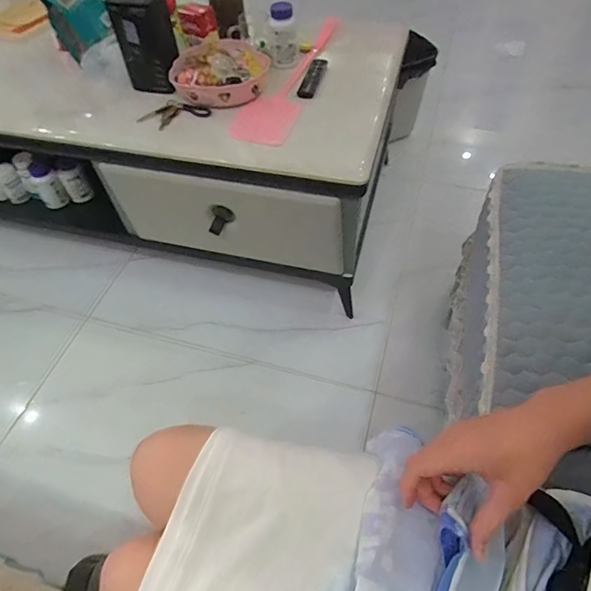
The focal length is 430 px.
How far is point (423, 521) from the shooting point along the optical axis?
16.01 inches

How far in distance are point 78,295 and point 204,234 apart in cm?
51.8

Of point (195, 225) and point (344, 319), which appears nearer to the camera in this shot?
point (195, 225)

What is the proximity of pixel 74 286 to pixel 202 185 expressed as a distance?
61.9 cm

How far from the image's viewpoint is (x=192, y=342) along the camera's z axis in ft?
3.758

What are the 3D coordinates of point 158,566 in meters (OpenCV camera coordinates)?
(-0.118, 0.233, 0.371)

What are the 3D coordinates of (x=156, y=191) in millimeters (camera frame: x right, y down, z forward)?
(-311, -234, 965)

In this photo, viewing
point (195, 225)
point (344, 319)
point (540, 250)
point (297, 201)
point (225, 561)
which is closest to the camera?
point (225, 561)

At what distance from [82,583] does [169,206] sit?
2.521 ft

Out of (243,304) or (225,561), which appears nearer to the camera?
(225,561)

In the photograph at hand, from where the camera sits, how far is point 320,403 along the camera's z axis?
1027 mm

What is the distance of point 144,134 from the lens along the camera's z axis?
0.907 m

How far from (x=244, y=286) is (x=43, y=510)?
69.1 centimetres

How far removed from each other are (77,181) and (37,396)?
56.7 cm

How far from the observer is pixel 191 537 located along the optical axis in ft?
1.250

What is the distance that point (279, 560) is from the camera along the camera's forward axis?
384 millimetres

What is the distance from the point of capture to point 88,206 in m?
1.223

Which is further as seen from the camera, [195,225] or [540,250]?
[195,225]

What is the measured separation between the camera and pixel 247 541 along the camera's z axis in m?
0.386

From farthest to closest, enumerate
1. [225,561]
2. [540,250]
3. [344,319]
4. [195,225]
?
[344,319] > [195,225] > [540,250] > [225,561]

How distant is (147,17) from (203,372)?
0.777 metres

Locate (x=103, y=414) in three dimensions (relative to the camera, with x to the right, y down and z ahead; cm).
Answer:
(-45.2, 28.1, 101.8)

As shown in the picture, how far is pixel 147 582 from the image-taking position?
0.366m
